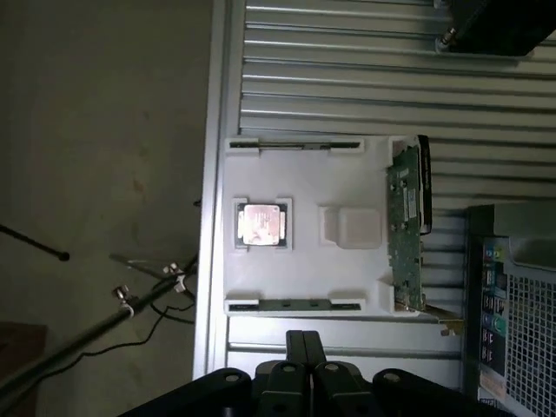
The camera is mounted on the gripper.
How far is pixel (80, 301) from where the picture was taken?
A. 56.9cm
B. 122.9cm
B
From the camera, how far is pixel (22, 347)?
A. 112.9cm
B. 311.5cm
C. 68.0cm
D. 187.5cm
A
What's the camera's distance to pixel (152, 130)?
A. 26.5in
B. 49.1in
B
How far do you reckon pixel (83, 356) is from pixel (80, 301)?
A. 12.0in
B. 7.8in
B
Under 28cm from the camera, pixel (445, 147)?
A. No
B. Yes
A
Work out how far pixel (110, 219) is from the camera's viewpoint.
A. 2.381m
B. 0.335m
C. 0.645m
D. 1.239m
D
